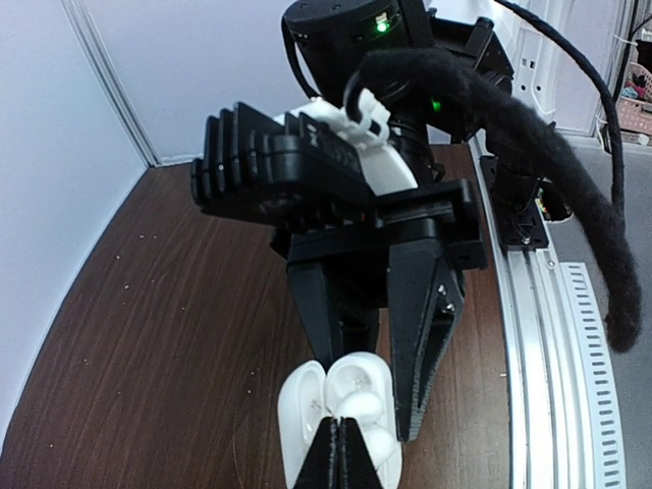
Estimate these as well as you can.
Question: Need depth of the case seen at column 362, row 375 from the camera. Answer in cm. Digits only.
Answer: 12.0

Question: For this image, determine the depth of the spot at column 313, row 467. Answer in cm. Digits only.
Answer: 6.6

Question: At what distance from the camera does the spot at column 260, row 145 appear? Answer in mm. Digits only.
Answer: 75

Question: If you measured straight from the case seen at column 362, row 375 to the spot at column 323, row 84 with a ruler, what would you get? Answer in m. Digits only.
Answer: 0.138

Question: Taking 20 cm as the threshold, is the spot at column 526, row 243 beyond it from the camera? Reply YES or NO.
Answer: YES

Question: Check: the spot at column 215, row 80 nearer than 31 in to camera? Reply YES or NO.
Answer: YES

